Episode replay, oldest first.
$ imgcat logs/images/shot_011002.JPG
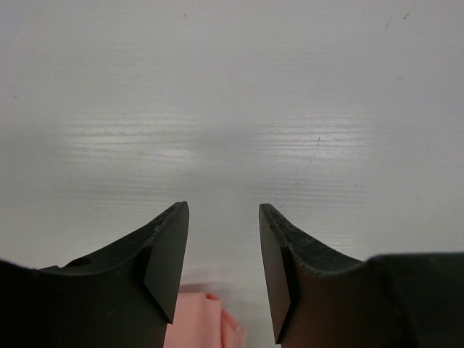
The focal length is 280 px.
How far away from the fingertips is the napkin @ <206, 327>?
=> 6.1 inches
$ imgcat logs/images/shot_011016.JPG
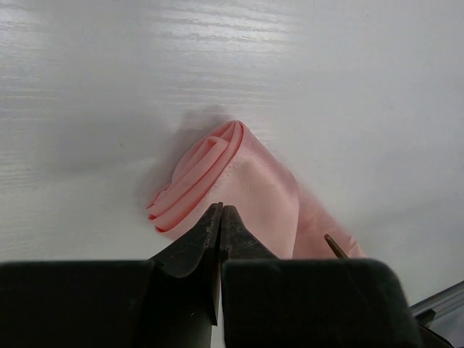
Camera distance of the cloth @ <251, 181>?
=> 6.9 inches
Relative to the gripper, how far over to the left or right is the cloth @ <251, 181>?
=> right by 0.6 inches
